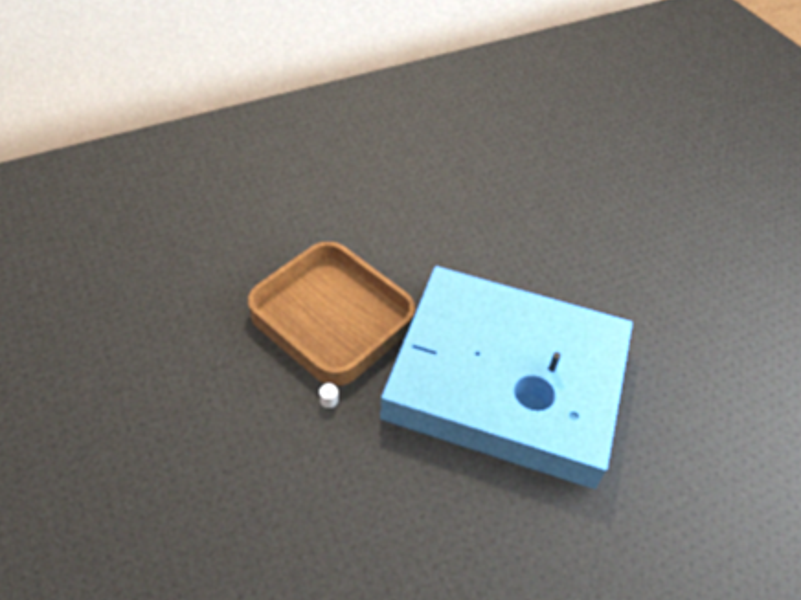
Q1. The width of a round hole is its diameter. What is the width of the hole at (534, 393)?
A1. around 4cm

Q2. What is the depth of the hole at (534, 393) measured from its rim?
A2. around 3cm

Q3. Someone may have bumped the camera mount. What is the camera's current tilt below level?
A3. around 51 deg

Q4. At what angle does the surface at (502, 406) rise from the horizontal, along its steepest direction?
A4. around 0 deg

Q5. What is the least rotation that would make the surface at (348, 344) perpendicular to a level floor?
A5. around 90 deg

